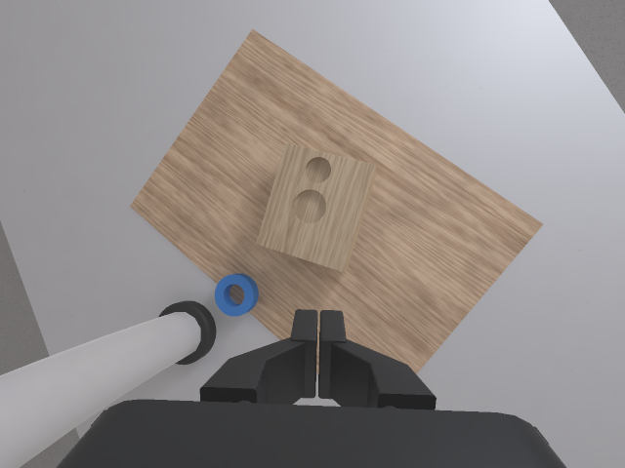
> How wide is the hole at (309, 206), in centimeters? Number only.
4.3
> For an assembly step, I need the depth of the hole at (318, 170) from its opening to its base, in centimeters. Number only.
1.0
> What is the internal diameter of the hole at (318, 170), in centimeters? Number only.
3.3
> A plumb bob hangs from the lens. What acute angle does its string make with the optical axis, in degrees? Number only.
12
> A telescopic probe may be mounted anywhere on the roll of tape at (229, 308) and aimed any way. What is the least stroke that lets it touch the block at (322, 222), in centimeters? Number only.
5.5
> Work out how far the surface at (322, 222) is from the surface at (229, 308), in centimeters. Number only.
18.6
